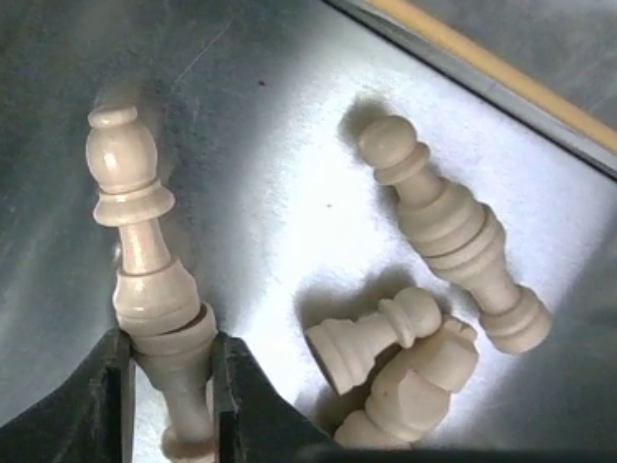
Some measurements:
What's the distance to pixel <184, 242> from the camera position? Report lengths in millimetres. about 150 mm
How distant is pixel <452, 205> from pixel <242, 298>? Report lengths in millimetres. about 49 mm
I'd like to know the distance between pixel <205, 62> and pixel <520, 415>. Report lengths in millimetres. about 116 mm
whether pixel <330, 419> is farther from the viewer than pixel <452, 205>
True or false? true
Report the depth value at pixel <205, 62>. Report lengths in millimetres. about 139 mm
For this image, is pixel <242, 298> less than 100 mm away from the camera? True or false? false
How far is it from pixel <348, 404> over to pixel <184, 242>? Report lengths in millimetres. about 56 mm
